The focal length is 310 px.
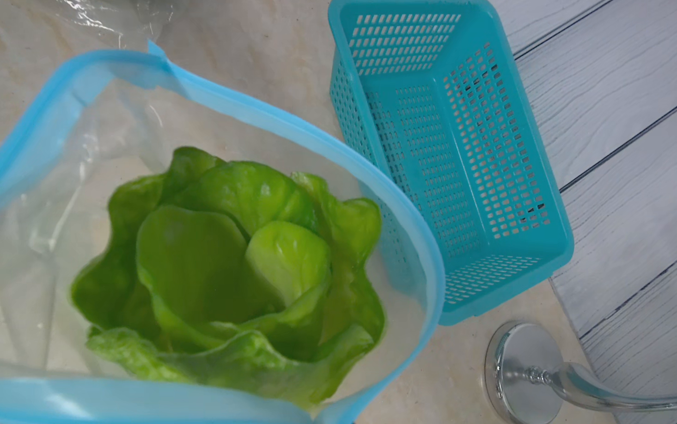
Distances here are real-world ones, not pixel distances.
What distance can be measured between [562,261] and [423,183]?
19.5 cm

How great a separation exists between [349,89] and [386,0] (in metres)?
0.11

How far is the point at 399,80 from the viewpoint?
482mm

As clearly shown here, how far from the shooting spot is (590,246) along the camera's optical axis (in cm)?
47.3

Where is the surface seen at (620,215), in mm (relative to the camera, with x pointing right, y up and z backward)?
(389, -6, -442)

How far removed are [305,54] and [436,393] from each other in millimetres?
452

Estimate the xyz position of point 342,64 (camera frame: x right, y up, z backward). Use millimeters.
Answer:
(3, 139, -342)

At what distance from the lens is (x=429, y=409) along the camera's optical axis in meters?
0.38

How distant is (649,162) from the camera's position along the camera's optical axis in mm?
411

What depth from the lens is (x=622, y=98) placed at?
0.42 m

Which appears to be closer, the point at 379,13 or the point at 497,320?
the point at 379,13

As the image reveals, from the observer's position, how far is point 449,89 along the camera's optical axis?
495 millimetres

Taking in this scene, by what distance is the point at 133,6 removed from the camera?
35.8 centimetres

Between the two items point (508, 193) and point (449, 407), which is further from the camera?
point (508, 193)

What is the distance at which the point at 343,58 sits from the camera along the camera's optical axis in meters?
0.34

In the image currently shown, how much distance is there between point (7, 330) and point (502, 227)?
0.58m

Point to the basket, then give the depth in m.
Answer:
(459, 151), 0.496 m

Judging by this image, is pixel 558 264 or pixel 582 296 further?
pixel 582 296
